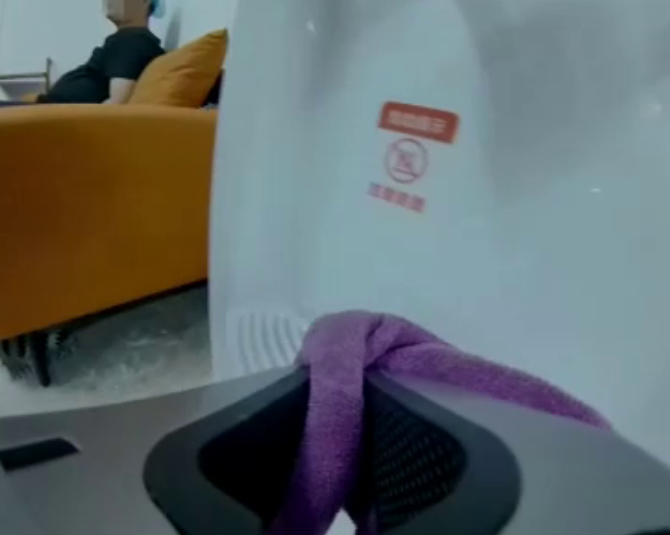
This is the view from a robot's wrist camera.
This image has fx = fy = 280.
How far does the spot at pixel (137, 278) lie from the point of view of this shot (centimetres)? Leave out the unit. 53.4
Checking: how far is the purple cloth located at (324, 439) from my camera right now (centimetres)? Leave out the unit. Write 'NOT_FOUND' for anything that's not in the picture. 9.4
